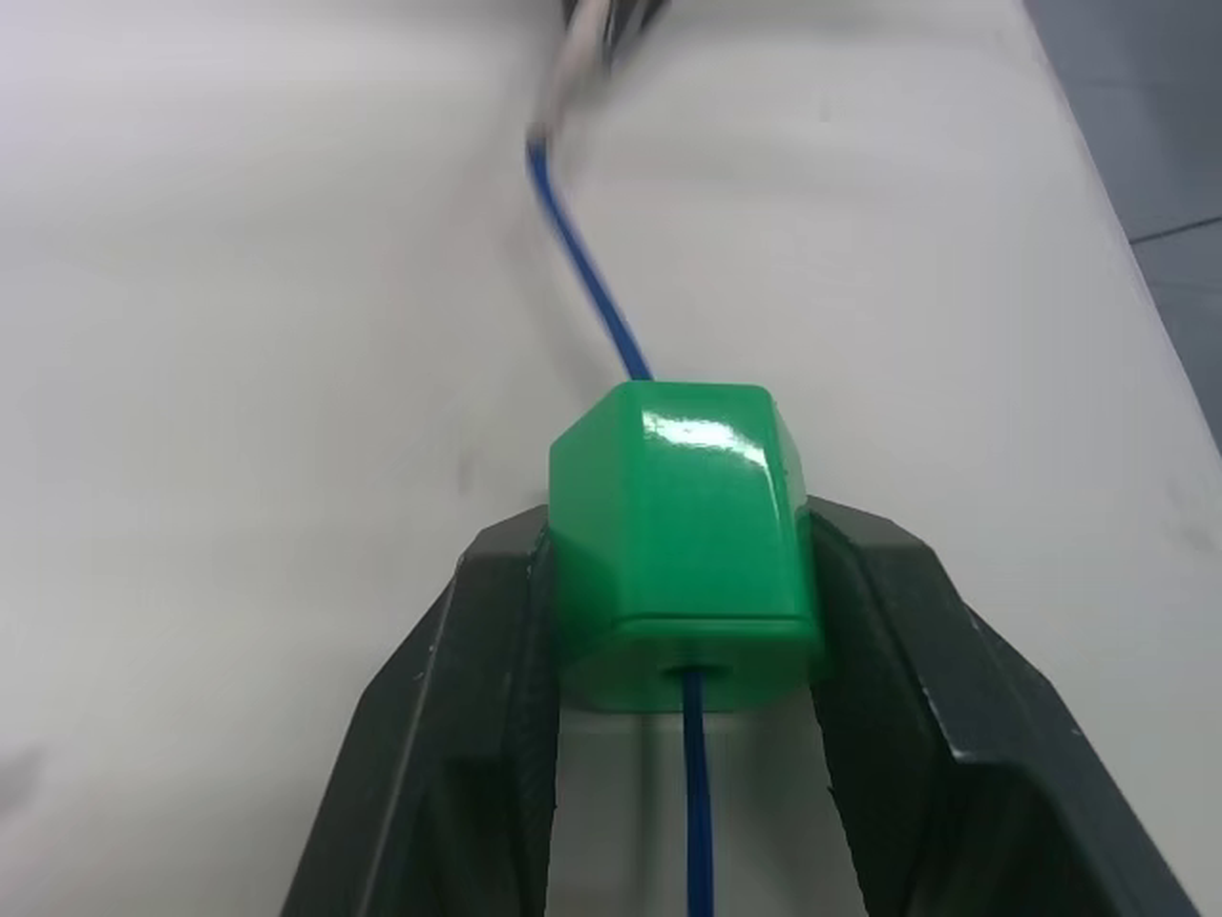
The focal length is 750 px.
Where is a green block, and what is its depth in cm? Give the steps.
Location: (680, 526)
Edges: (673, 383), (692, 667)
Apparent span = sqrt((692 - 673)^2 + (667 - 383)^2) = 285 px
True span: about 3.3 cm
Distance from the camera = focal length * true span / apparent span = 750 * 3.3 / 285 = 8.7 cm
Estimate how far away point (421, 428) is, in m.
0.115
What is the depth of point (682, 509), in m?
0.080
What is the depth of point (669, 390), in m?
0.090
